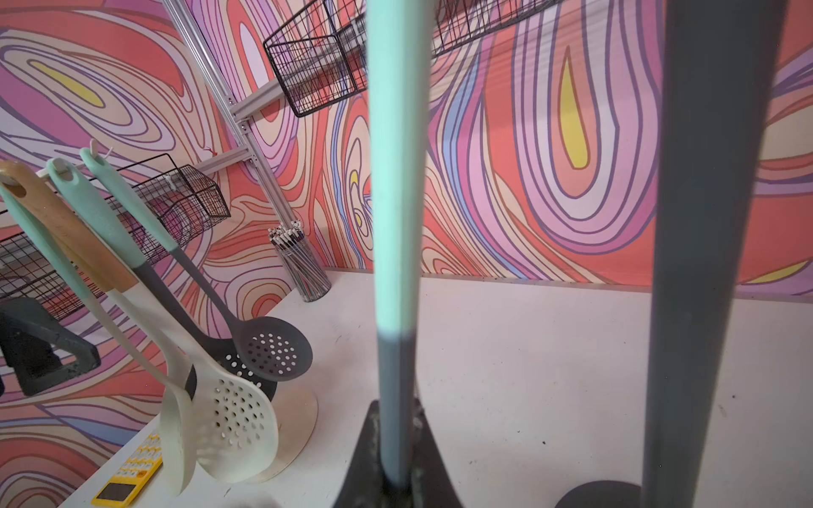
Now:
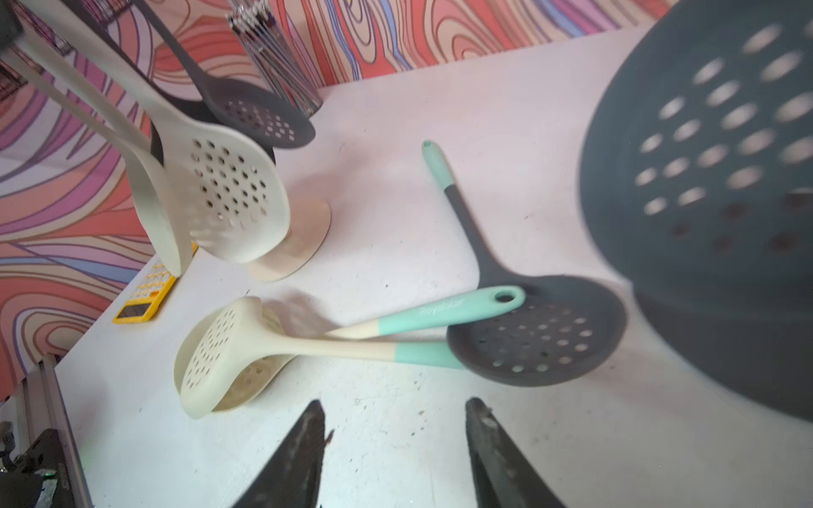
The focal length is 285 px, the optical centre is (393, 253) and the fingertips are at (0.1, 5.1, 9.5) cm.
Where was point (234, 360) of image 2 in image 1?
out of view
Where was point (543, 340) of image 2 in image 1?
out of view
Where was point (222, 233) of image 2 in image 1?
[221, 451]
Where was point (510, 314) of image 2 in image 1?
out of view
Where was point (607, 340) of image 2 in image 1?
out of view
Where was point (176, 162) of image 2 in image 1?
[202, 395]
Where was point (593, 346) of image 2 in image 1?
out of view
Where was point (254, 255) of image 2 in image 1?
[242, 476]
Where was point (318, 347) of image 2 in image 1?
out of view
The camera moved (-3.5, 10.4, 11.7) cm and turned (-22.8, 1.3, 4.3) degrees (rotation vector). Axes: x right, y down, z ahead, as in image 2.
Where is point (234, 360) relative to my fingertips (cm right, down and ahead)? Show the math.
Match in image 1: out of view, so can't triangulate
Depth by eye ≈ 22.7 cm
Right of the camera ≈ -12.6 cm
Down from the camera ≈ 7.9 cm
From the fingertips = (right, down, depth) - fingertips = (-12.6, 7.9, 22.7) - (0.1, 5.1, 9.5) = (-12.7, 2.8, 13.2) cm
Between the fingers? no
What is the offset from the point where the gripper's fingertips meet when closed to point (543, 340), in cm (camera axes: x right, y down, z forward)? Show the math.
Match in image 1: out of view, so can't triangulate
Depth by eye ≈ 18.2 cm
Right of the camera ≈ 9.6 cm
Down from the camera ≈ 5.2 cm
From the fingertips = (right, down, depth) - fingertips = (9.6, 5.2, 18.2) - (0.1, 5.1, 9.5) = (9.5, 0.1, 8.7) cm
Between the fingers? no
